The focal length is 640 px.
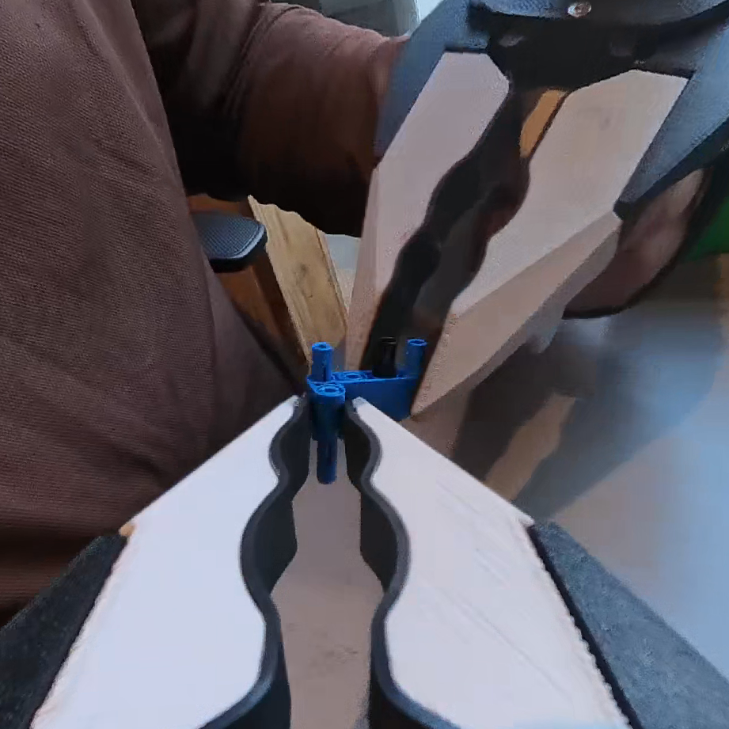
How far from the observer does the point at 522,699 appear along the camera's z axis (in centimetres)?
6.6

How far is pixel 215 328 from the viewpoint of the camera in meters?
0.300

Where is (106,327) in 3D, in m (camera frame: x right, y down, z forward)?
(-0.102, -0.012, 0.252)

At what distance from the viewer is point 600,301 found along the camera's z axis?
243 millimetres

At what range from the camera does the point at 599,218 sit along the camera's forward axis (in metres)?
0.156

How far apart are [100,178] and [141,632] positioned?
23.7 centimetres

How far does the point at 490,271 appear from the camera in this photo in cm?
15.7

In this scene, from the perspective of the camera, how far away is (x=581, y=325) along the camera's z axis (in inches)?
12.68

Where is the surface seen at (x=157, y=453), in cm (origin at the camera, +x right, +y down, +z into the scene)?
(-8.3, 3.8, 24.8)

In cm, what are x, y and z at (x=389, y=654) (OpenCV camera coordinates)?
(0.3, 3.5, 7.1)

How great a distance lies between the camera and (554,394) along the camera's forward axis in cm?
28.6

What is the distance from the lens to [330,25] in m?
0.395

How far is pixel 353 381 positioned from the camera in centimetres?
15.0
